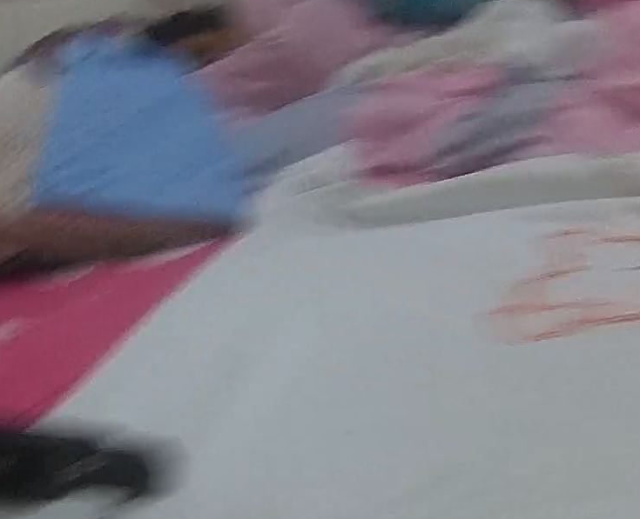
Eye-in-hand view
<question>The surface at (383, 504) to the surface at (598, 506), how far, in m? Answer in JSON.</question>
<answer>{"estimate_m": 0.069}</answer>
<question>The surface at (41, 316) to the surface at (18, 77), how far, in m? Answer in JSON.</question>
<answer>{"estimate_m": 0.339}</answer>
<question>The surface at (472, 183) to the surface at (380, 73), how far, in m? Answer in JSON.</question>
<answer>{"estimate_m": 0.402}</answer>
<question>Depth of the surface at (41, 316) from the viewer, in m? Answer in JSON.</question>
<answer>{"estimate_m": 0.435}</answer>
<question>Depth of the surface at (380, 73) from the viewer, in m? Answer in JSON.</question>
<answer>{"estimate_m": 0.848}</answer>
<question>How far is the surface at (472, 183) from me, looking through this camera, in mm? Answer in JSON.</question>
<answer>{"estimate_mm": 494}</answer>
